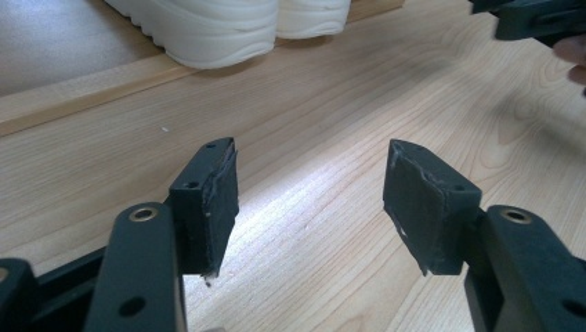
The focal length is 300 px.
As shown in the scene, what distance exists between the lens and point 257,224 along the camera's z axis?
0.169 metres

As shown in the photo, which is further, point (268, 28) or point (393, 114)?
point (393, 114)

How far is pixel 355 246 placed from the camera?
0.175 meters

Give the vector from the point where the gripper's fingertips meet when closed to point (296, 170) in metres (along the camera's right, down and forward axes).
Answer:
(-0.002, 0.008, 0.090)

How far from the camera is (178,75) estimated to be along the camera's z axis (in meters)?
0.223

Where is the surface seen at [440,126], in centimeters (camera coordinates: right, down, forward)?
(12.9, -3.5, 26.1)

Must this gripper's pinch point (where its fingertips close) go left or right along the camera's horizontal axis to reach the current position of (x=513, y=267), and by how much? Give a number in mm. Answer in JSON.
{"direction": "right", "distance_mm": 37}

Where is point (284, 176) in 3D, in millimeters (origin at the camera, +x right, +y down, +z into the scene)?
(-6, 6, 193)

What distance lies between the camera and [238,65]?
9.75 inches

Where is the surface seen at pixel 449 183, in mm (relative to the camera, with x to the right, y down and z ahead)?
(42, 5, 79)

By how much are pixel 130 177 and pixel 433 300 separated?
0.602 ft

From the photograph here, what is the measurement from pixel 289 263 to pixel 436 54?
30.1cm

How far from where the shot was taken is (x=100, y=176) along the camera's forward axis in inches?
6.50

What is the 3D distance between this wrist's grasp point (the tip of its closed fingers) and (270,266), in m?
0.077

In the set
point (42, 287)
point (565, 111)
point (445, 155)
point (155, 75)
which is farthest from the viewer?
point (565, 111)

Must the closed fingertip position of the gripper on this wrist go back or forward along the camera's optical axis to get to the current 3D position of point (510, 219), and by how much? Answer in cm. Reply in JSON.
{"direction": "back", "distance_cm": 3.8}

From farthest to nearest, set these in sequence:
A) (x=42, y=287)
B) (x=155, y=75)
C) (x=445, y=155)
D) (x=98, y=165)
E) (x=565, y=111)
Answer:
(x=565, y=111) → (x=445, y=155) → (x=155, y=75) → (x=98, y=165) → (x=42, y=287)

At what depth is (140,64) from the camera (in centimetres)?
21.4

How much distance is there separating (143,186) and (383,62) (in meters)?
0.249

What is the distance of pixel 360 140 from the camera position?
0.748 feet

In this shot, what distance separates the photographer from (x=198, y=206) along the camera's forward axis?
0.253ft

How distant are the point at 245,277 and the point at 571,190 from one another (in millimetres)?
282

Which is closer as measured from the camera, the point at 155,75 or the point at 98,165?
the point at 98,165

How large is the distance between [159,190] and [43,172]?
60 mm

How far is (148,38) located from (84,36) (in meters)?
0.044

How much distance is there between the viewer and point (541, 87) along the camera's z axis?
0.352m

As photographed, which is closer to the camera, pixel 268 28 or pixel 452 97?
pixel 268 28
